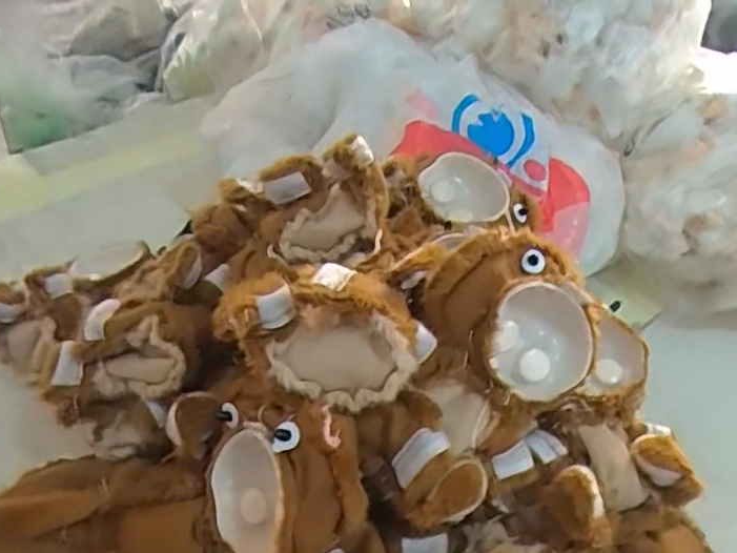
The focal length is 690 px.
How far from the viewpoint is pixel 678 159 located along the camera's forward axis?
56.7 centimetres

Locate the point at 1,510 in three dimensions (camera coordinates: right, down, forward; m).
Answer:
(-0.179, 0.114, 0.342)

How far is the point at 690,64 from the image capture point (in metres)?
0.60

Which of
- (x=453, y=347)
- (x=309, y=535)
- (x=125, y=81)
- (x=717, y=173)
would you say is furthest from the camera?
(x=125, y=81)

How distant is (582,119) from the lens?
23.74 inches

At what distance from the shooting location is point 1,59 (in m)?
0.85

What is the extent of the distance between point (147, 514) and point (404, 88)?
13.32 inches

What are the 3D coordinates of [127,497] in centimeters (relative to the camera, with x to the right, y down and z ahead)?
(-11.8, 10.9, 34.2)

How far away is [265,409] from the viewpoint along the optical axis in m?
0.31

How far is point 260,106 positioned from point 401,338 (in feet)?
1.10

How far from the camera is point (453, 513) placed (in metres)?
0.30

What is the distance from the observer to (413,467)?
1.001ft

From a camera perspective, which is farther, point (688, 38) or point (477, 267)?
point (688, 38)

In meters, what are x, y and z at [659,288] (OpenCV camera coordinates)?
(0.248, 0.010, 0.585)

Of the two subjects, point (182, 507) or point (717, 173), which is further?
point (717, 173)

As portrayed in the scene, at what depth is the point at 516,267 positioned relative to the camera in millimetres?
330

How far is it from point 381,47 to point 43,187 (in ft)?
1.08

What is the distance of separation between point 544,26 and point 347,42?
0.505ft

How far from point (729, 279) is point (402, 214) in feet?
0.94

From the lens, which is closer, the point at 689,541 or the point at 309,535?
the point at 309,535

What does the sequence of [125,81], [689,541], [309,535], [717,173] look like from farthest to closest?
1. [125,81]
2. [717,173]
3. [689,541]
4. [309,535]

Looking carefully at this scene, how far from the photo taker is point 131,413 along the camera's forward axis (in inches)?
14.84
